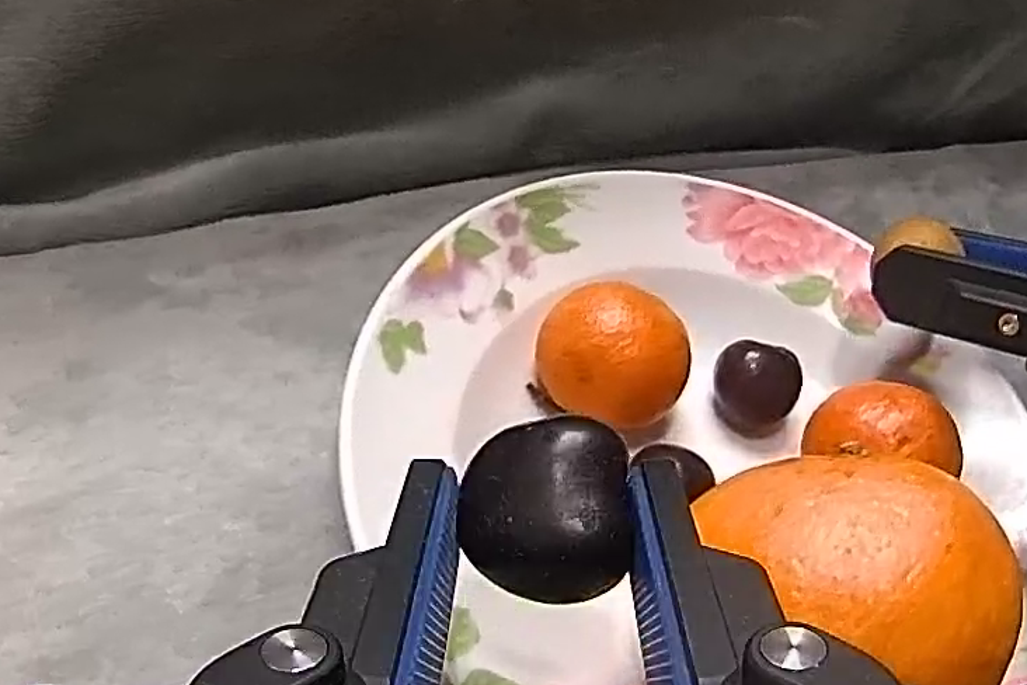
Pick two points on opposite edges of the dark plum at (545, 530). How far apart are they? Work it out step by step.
Real size ≈ 2.6 cm
Edges: (545, 419), (545, 602)
Size in pixels = 602 − 419 = 183 px
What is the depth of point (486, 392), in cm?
19.9
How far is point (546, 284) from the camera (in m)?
0.220
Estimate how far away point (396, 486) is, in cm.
16.3
